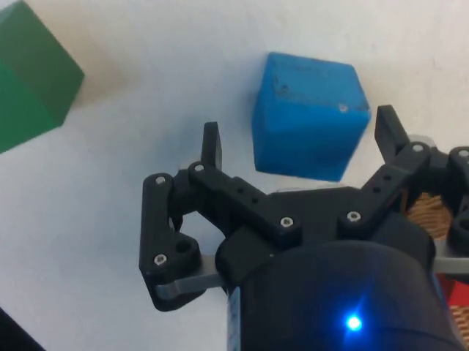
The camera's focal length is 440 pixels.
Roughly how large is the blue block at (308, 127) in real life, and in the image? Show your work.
Physical size ≈ 6.7 cm
Opposite edges: (301, 177), (320, 60)
Size in the image = √((320 − 301)² + (177 − 60)²) = 119 px
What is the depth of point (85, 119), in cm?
28.4
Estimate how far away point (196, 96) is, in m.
0.273
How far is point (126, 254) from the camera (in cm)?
38.0
